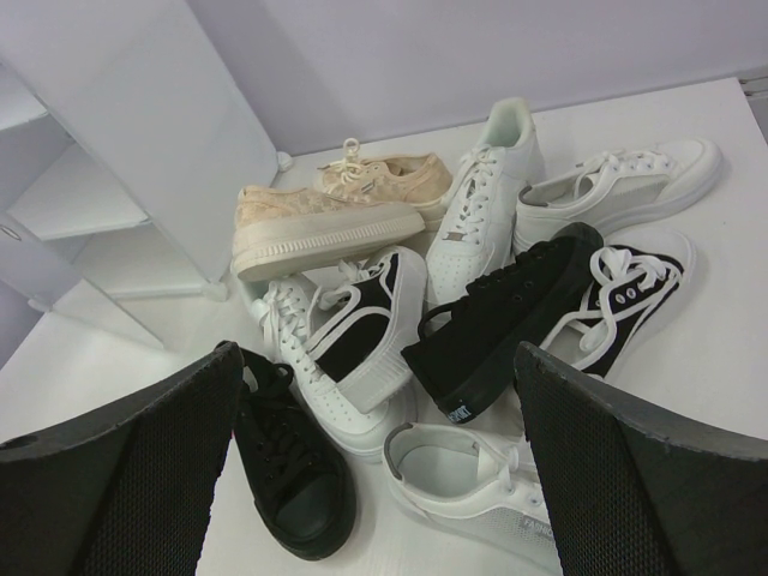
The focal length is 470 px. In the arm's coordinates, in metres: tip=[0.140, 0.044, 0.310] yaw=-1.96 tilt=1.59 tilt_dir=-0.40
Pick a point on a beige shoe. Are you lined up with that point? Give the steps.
Beige shoe: at (289, 231)
Spot straight below the gripper: (506, 547)
Gap right in the picture ≈ -0.139 m
Gap up in the picture ≈ 0.259 m
Picture right, in the arm's axes = (cos(yaw), sin(yaw)) = (cos(-1.96), sin(-1.96)) = (-0.379, -0.925)
Picture up, in the arm's axes = (-sin(yaw), cos(yaw)) = (0.925, -0.379)
Move = gap right · picture right + gap up · picture up = -0.139 · (-0.379, -0.925) + 0.259 · (0.925, -0.379) = (0.292, 0.030) m
New position = tip + move = (0.140, 0.044) + (0.292, 0.030) = (0.432, 0.074) m
Distance to move = √(0.292² + 0.030²) = 0.294 m
Lined up (within 0.02 m)? 0.294 ≥ 0.02, so no
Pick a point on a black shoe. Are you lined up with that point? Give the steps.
Black shoe: at (510, 306)
Spot straight below the gripper: (506, 547)
Gap right in the picture ≈ 0.044 m
Gap up in the picture ≈ 0.160 m
Picture right, in the arm's axes = (cos(yaw), sin(yaw)) = (cos(-1.96), sin(-1.96)) = (-0.379, -0.925)
Picture up, in the arm's axes = (-sin(yaw), cos(yaw)) = (0.925, -0.379)
Move = gap right · picture right + gap up · picture up = 0.044 · (-0.379, -0.925) + 0.160 · (0.925, -0.379) = (0.131, -0.101) m
New position = tip + move = (0.140, 0.044) + (0.131, -0.101) = (0.271, -0.057) m
Distance to move = √(0.131² + (-0.101)²) = 0.165 m
Lined up (within 0.02 m)? 0.165 ≥ 0.02, so no
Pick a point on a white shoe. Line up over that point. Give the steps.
White shoe: at (615, 191)
Spot straight below the gripper: (506, 547)
Gap right in the picture ≈ 0.173 m
Gap up in the picture ≈ 0.305 m
Picture right, in the arm's axes = (cos(yaw), sin(yaw)) = (cos(-1.96), sin(-1.96)) = (-0.379, -0.925)
Picture up, in the arm's axes = (-sin(yaw), cos(yaw)) = (0.925, -0.379)
Move = gap right · picture right + gap up · picture up = 0.173 · (-0.379, -0.925) + 0.305 · (0.925, -0.379) = (0.217, -0.276) m
New position = tip + move = (0.140, 0.044) + (0.217, -0.276) = (0.357, -0.232) m
Distance to move = √(0.217² + (-0.276)²) = 0.351 m
Lined up before moving (within 0.02 m)? 0.351 ≥ 0.02, so no
